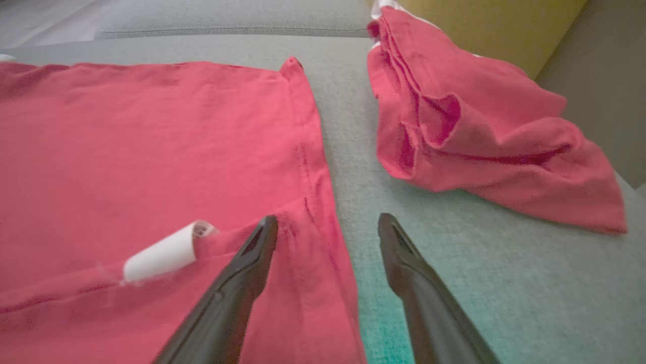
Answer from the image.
**Question:** Camera distance of the point at (99, 128)?
**Answer:** 15.2 centimeters

**Question:** depth from camera for the curled white label @ (161, 255)
**Answer:** 9.8 centimeters

**Question:** between the point at (580, 119) and the point at (130, 43) which is further from camera
**Answer:** the point at (580, 119)

**Question:** What is the true 3D distance from the curled white label @ (161, 255) to the point at (375, 206)?
**Answer:** 10.2 centimeters

